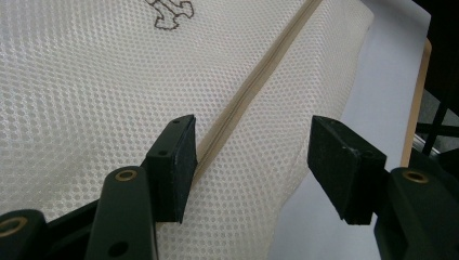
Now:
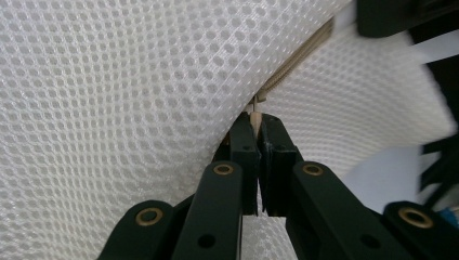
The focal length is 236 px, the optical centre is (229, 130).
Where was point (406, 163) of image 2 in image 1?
[406, 52]
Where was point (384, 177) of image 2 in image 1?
[390, 53]
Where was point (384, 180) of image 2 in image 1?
[390, 55]
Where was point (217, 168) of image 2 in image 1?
on the gripper
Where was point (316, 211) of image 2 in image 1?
on the gripper
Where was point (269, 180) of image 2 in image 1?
on the gripper
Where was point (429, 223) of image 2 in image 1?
on the gripper
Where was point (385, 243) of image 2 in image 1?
on the gripper
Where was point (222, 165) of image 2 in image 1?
on the gripper
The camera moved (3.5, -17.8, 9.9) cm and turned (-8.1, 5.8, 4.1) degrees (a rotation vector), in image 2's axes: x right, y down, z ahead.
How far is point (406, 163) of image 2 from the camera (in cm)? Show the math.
Match in image 1: (406, 52)
Lens distortion: small
Corrected for the turn = (406, 52) rotated by (8.1, -5.8, -4.1) degrees = (373, 8)
Disparity in y = 8 - 163 = -155 px
Pixels from centre = 8 - 130 = -122 px
Depth = (focal length × move down - pixels from centre × move ahead) / disparity = (236 × (-17.8) - (-122) × 9.9) / (-155) = (-4200.8 - (-1207.8)) / (-155) = -2993 / (-155) = 19.3 cm
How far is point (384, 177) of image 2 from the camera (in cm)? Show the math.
Match in image 1: (390, 53)
Lens distortion: small
Corrected for the turn = (390, 53) rotated by (8.1, -5.8, -4.1) degrees = (358, 9)
Disparity in y = 9 - 177 = -168 px
Pixels from centre = 9 - 130 = -121 px
Depth = (focal length × move down - pixels from centre × move ahead) / disparity = (236 × (-17.8) - (-121) × 9.9) / (-168) = (-4200.8 - (-1197.9)) / (-168) = -3002.9 / (-168) = 17.9 cm
